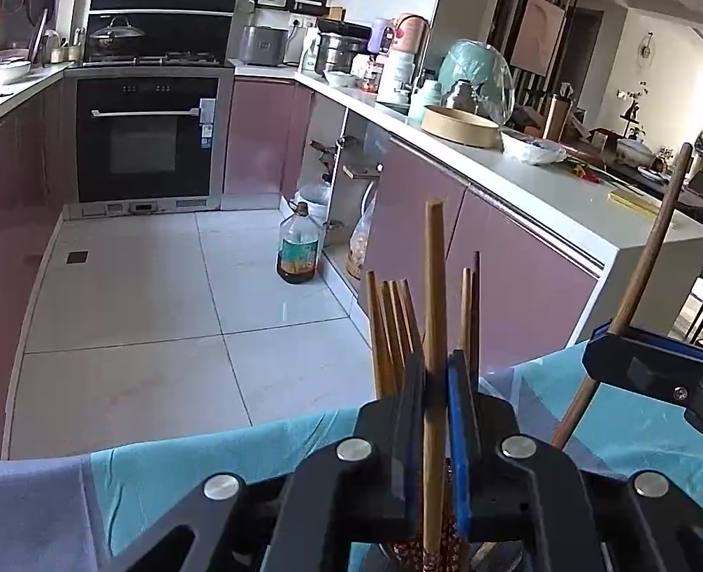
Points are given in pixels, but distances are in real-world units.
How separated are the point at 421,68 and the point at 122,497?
1741mm

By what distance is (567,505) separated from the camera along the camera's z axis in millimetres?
62

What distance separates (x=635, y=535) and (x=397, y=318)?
10.9 cm

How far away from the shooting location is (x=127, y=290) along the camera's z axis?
63.60 inches

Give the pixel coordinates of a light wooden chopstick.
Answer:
(433, 334)

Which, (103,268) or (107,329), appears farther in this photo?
(103,268)

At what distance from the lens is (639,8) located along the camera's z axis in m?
2.929

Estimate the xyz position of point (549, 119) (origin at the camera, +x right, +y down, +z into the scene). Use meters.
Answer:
(0.588, -0.507, 1.132)

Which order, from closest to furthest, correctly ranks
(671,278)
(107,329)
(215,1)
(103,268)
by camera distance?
(671,278) → (107,329) → (103,268) → (215,1)

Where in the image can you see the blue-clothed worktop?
(43, 510)

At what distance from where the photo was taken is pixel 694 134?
13.540ft

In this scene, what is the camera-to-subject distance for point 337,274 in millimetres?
1789

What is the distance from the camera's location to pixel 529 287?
0.814 m

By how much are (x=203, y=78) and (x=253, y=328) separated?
4.155 feet

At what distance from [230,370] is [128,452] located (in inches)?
43.81

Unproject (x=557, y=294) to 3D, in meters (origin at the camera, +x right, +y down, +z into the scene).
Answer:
(0.387, 0.020, 0.746)

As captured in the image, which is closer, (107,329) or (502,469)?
(502,469)

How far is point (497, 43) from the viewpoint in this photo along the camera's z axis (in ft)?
9.745

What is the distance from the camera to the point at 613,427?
398 millimetres
